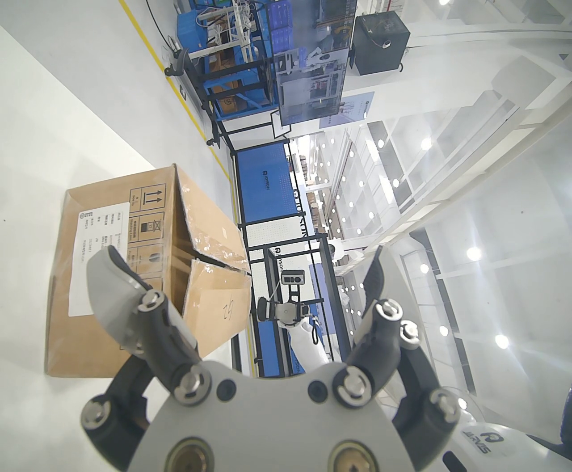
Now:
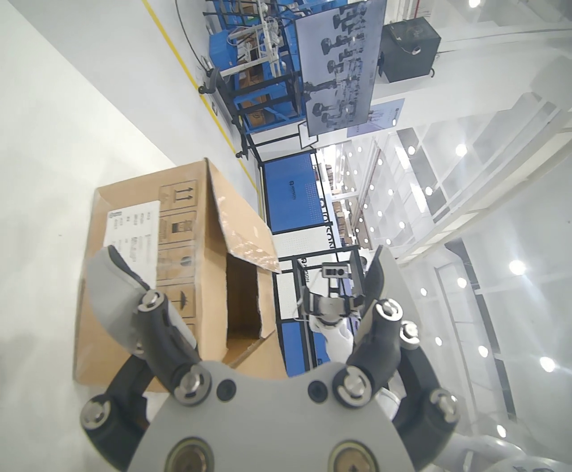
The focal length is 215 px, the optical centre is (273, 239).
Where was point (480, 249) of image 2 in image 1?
[441, 237]
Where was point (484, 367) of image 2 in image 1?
[445, 345]
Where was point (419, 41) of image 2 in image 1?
[389, 35]
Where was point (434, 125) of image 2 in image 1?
[401, 119]
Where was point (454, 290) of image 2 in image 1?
[417, 275]
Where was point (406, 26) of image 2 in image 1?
[378, 19]
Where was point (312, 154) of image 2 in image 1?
[285, 144]
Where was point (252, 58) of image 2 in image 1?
[222, 41]
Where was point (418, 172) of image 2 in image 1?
[387, 164]
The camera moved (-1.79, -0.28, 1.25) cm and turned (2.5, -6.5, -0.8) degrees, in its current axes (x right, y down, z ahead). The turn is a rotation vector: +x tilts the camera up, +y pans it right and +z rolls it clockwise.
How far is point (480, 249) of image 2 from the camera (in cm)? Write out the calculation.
Match in image 1: (441, 237)
Lens distortion: too large to triangulate
Depth by eye ≈ 411.4 cm
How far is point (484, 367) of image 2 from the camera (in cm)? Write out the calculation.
Match in image 1: (445, 345)
Lens distortion: too large to triangulate
Depth by eye ≈ 396.5 cm
